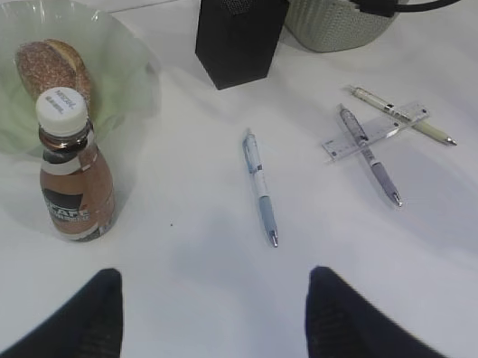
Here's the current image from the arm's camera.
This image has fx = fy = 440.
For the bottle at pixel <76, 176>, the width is 1.9 in.
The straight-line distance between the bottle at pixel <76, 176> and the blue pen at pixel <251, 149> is 8.6 in.
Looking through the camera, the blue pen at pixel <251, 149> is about 19.4 in away.
